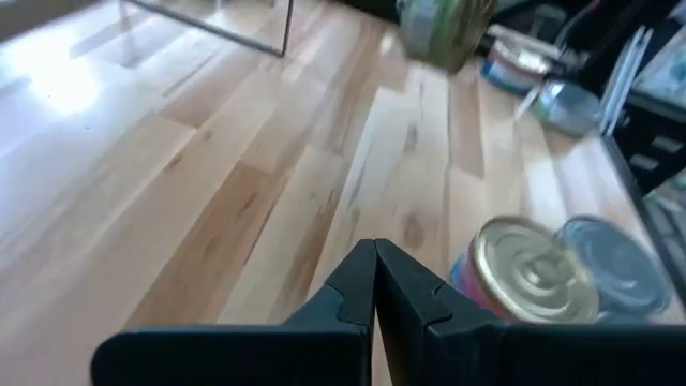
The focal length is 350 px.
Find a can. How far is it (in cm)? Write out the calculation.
Position in the image: (520, 272)
Opposite edges: (469, 246), (597, 309)
Apparent size = sqrt((597 - 469)^2 + (309 - 246)^2) = 143 px
Physical size: about 9.1 cm
Distance = focal length * physical size / apparent size = 350 * 9.1 / 143 = 22.3 cm
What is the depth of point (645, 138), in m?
0.58
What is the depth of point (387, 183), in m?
0.31
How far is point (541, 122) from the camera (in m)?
0.47
